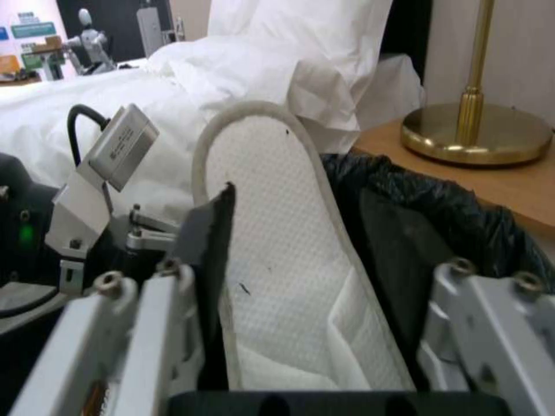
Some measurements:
Input: Distance of point (413, 106) from the lens, in centimeters?
Output: 78.5
Input: Distance of point (388, 111) from the lens, in centimeters?
Output: 75.9
Input: Distance of point (457, 110) from the lens, in centimeters?
Output: 58.0
Input: Distance of point (510, 188) from the lens, in centimeters?
Output: 38.8
Input: Distance of point (550, 135) from the lens, in centimeters?
Output: 44.6
Input: Distance of point (182, 80) from the lens, in centimeters?
Output: 64.2
Input: From this vantage point, how far off is point (327, 62), in centimeters?
Output: 53.9
Input: Measure how far point (388, 111) and point (327, 62) are from each other. Use centimeters.
Output: 30.2
